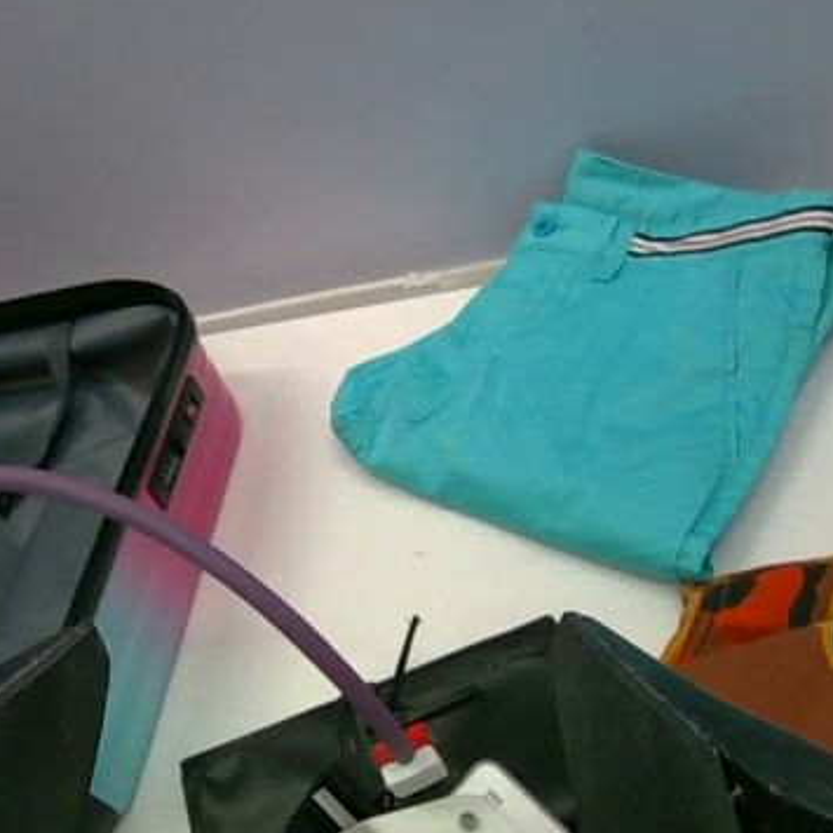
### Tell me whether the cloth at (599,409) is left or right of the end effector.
right

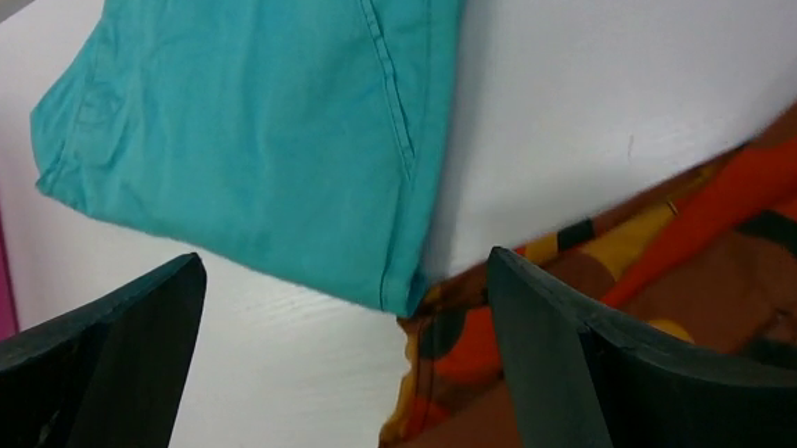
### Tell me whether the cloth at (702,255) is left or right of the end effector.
right

